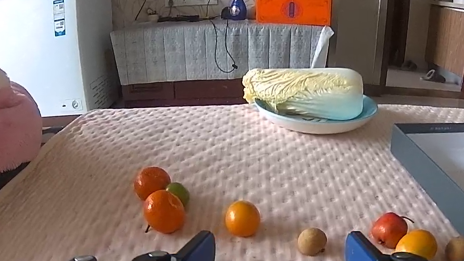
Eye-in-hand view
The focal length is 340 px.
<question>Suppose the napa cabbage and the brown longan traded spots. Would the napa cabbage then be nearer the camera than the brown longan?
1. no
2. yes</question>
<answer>2.</answer>
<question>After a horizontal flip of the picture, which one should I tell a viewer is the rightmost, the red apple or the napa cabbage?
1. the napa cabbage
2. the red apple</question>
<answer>1.</answer>
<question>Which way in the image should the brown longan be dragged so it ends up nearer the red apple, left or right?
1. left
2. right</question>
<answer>2.</answer>
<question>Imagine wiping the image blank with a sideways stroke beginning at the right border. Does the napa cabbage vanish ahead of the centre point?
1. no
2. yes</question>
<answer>2.</answer>
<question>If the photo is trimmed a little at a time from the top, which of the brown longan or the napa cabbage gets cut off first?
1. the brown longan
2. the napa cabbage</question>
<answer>2.</answer>
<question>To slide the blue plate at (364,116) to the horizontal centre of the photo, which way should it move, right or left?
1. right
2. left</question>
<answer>2.</answer>
